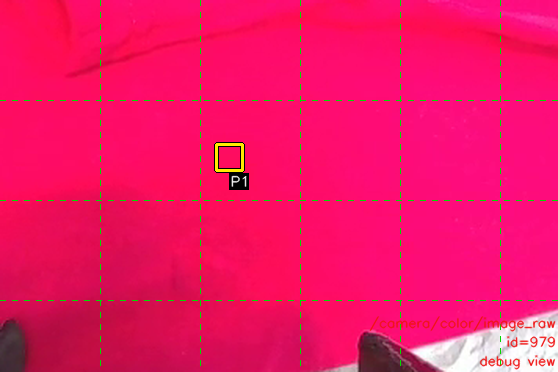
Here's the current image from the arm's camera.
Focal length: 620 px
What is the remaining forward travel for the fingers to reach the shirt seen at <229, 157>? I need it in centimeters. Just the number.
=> 5.9
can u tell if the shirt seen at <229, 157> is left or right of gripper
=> right
